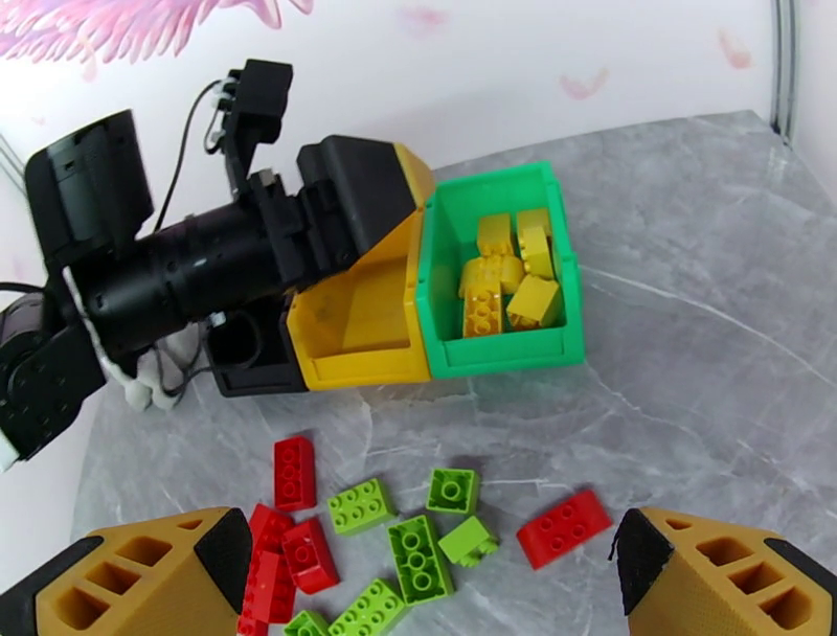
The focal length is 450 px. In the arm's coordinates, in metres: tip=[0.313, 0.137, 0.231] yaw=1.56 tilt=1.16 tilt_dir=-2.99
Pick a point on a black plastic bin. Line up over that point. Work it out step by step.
Black plastic bin: pixel (246, 375)
Going straight down, the gripper lands at: (550, 575)
Offset right in the image ≈ -0.268 m
Offset up in the image ≈ 0.193 m
Image right, in the arm's axes = (cos(yaw), sin(yaw)) = (cos(1.56), sin(1.56)) = (0.011, 1.000)
Image up, in the arm's axes = (-sin(yaw), cos(yaw)) = (-1.000, 0.011)
Move = offset right · image right + offset up · image up = -0.268 · (0.011, 1.000) + 0.193 · (-1.000, 0.011) = (-0.196, -0.266) m
New position = tip + move = (0.313, 0.137) + (-0.196, -0.266) = (0.117, -0.129) m
Distance to move = √((-0.196)² + (-0.266)²) = 0.330 m
Lined up before moving (within 0.02 m)? 0.330 ≥ 0.02, so no
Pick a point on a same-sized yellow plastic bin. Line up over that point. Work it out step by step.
Same-sized yellow plastic bin: pixel (356, 339)
Going straight down, the gripper lands at: (550, 575)
Offset right in the image ≈ -0.163 m
Offset up in the image ≈ 0.235 m
Image right, in the arm's axes = (cos(yaw), sin(yaw)) = (cos(1.56), sin(1.56)) = (0.011, 1.000)
Image up, in the arm's axes = (-sin(yaw), cos(yaw)) = (-1.000, 0.011)
Move = offset right · image right + offset up · image up = -0.163 · (0.011, 1.000) + 0.235 · (-1.000, 0.011) = (-0.237, -0.160) m
New position = tip + move = (0.313, 0.137) + (-0.237, -0.160) = (0.076, -0.023) m
Distance to move = √((-0.237)² + (-0.160)²) = 0.286 m
Lined up before moving (within 0.02 m)? 0.286 ≥ 0.02, so no
